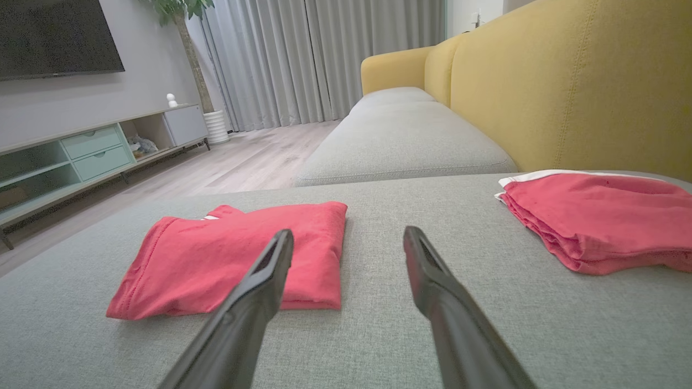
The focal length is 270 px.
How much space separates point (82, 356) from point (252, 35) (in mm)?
4129

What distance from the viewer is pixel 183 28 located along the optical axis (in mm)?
2984

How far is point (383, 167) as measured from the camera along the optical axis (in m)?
0.659

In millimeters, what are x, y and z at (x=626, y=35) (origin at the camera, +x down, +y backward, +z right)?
(-265, -444, 465)

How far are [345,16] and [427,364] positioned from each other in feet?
12.847

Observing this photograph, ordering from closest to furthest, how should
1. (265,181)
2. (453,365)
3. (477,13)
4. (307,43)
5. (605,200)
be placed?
(453,365), (605,200), (265,181), (477,13), (307,43)

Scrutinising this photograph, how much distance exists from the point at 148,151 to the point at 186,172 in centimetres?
49.8

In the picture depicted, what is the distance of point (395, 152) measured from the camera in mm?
701

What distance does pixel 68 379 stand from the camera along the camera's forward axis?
202 millimetres

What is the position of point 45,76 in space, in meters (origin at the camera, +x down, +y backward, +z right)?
(-0.810, -1.786, -2.050)

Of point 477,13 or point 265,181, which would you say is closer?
point 265,181

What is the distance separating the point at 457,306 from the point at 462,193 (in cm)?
34.1

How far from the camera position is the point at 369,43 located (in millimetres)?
3470

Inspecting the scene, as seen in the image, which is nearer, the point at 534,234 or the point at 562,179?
the point at 534,234

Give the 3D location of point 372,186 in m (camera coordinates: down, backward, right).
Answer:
(-0.014, -0.473, 0.045)

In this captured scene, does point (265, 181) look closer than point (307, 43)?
Yes

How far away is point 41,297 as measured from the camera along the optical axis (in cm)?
30.0

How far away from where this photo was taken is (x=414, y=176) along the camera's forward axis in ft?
2.122

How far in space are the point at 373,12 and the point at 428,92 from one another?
1770 millimetres

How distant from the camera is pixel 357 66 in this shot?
3586mm

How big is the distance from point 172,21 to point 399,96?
286.3cm

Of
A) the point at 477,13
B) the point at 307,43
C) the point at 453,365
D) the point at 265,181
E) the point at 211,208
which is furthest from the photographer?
the point at 307,43

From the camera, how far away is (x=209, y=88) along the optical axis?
3619 millimetres
